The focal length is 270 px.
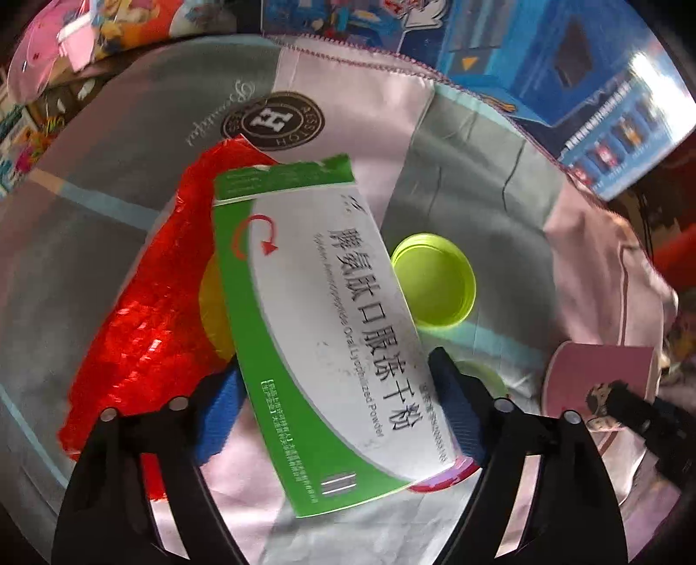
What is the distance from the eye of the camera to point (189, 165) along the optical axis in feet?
0.516

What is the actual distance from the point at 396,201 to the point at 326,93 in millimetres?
122

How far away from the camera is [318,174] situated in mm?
126

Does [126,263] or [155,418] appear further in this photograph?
[126,263]

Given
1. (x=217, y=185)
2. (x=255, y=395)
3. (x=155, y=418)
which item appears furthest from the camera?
(x=217, y=185)

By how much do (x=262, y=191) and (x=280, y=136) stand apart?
91 mm

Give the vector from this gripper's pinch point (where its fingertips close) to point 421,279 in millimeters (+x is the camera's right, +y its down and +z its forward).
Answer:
(48, -36, 23)

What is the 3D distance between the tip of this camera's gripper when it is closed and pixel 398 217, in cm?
9.1

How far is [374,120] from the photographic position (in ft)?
0.636

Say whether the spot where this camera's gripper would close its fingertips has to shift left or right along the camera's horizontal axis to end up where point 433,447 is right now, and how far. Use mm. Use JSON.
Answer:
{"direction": "right", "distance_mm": 37}

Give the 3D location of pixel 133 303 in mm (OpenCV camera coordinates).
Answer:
(-109, 11, 109)

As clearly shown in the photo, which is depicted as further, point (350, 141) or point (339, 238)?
point (350, 141)

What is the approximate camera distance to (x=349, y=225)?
0.119 metres

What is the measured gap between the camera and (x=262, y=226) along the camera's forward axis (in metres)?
0.110

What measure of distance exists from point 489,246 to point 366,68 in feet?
0.566

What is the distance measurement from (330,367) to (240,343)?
3.5cm

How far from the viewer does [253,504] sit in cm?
10.0

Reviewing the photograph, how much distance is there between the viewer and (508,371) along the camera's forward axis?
0.477ft

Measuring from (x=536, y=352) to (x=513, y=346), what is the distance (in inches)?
1.06

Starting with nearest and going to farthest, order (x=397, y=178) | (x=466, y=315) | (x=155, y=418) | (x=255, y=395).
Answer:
(x=155, y=418) < (x=255, y=395) < (x=466, y=315) < (x=397, y=178)

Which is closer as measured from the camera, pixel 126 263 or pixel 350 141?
pixel 126 263

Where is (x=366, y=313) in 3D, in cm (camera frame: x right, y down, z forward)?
(1.1, 1.2, 10.6)

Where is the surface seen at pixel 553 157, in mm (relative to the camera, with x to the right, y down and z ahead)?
(198, -116, 168)

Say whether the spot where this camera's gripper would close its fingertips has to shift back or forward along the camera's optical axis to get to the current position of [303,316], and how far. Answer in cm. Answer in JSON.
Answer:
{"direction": "back", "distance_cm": 3.0}

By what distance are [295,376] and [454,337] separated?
101mm

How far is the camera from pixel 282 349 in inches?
3.72

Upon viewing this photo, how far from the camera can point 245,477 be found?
0.105 meters
